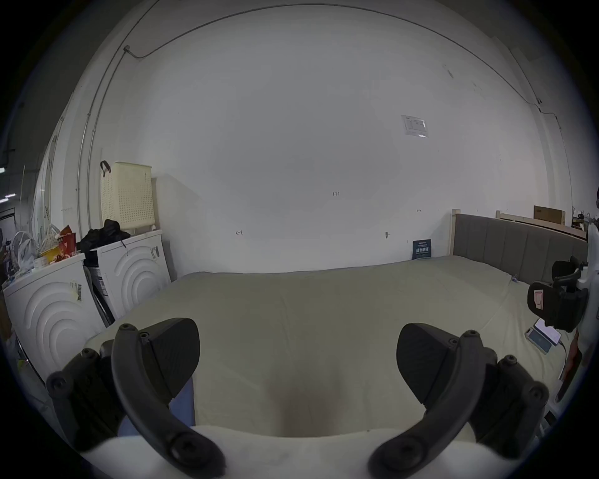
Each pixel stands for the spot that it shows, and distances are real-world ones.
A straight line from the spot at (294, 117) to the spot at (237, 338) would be 48.2 inches long.
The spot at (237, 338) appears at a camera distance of 19.5 inches.
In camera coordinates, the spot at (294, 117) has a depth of 38.3 inches.
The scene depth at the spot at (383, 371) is 12.6 inches.
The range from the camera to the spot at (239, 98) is 37.1 inches.
